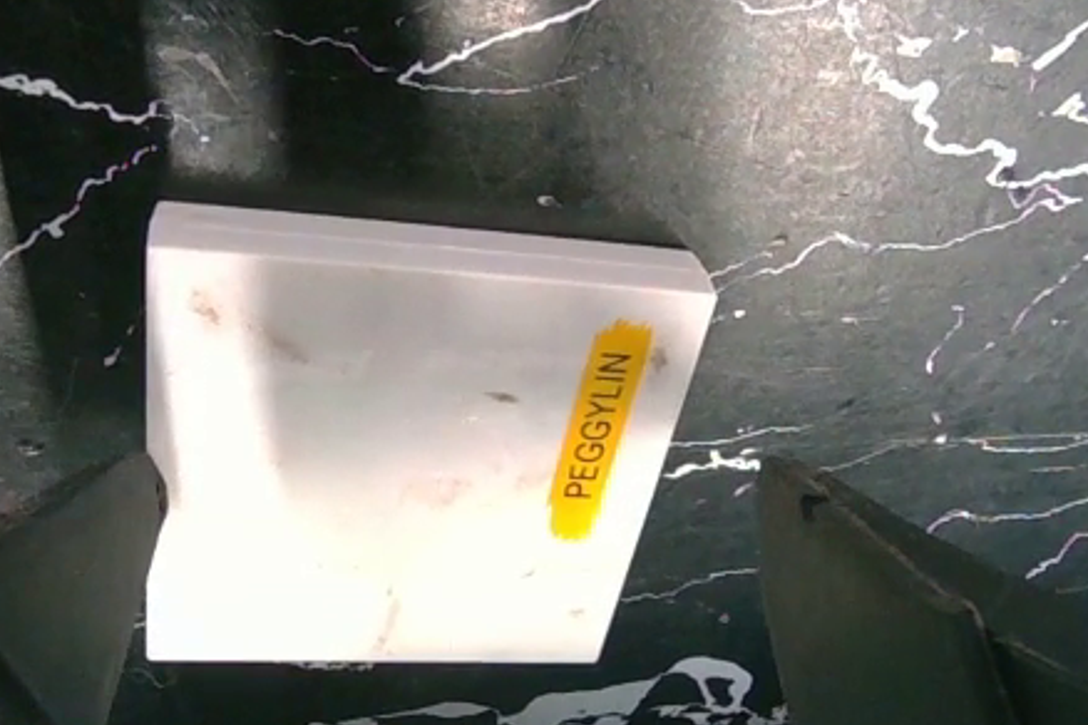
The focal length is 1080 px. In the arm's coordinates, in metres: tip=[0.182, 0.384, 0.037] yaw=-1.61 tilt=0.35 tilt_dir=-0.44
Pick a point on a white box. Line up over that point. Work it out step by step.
White box: pixel (418, 378)
Where the gripper would land: (441, 445)
Gap right in the picture ≈ -0.002 m
Gap up in the picture ≈ 0.012 m
Picture right, in the arm's axes = (cos(yaw), sin(yaw)) = (cos(-1.61), sin(-1.61)) = (-0.039, -0.999)
Picture up, in the arm's axes = (-sin(yaw), cos(yaw)) = (0.999, -0.039)
Move = gap right × picture right + gap up × picture up = -0.002 × (-0.039, -0.999) + 0.012 × (0.999, -0.039) = (0.012, 0.002) m
New position = tip + move = (0.182, 0.384) + (0.012, 0.002) = (0.194, 0.386) m
Length of the move = √(0.012² + 0.002²) = 0.012 m
Lined up already (within 0.02 m)? 0.012 < 0.02, so yes
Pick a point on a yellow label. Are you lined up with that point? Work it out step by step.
Yellow label: pixel (614, 366)
Where the gripper would land: (441, 445)
Gap right in the picture ≈ 0.025 m
Gap up in the picture ≈ 0.012 m
Picture right, in the arm's axes = (cos(yaw), sin(yaw)) = (cos(-1.61), sin(-1.61)) = (-0.039, -0.999)
Picture up, in the arm's axes = (-sin(yaw), cos(yaw)) = (0.999, -0.039)
Move = gap right × picture right + gap up × picture up = 0.025 × (-0.039, -0.999) + 0.012 × (0.999, -0.039) = (0.011, -0.025) m
New position = tip + move = (0.182, 0.384) + (0.011, -0.025) = (0.193, 0.359) m
Length of the move = √(0.011² + (-0.025)²) = 0.027 m
Lined up (within 0.02 m)? 0.027 ≥ 0.02, so no
